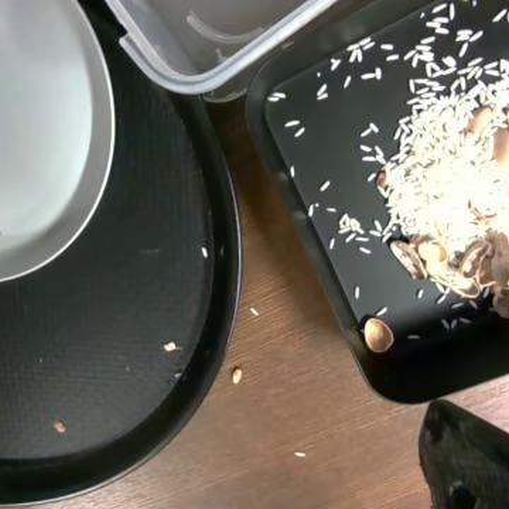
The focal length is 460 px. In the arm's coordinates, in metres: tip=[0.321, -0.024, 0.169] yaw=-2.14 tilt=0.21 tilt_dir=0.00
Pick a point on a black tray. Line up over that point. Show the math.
Black tray: pixel (434, 365)
Where the gripper would land: (235, 242)
Offset right in the picture ≈ 0.113 m
Offset up in the picture ≈ -0.065 m
Picture right, in the arm's axes = (cos(yaw), sin(yaw)) = (cos(-2.14), sin(-2.14)) = (-0.539, -0.842)
Picture up, in the arm's axes = (-sin(yaw), cos(yaw)) = (0.842, -0.539)
Move = offset right × picture right + offset up × picture up = 0.113 × (-0.539, -0.842) + (-0.065) × (0.842, -0.539) = (-0.116, -0.060) m
New position = tip + move = (0.321, -0.024) + (-0.116, -0.060) = (0.205, -0.084) m
Distance to move = √((-0.116)² + (-0.060)²) = 0.131 m
Lined up to begin with (within 0.02 m)? 0.131 ≥ 0.02, so no
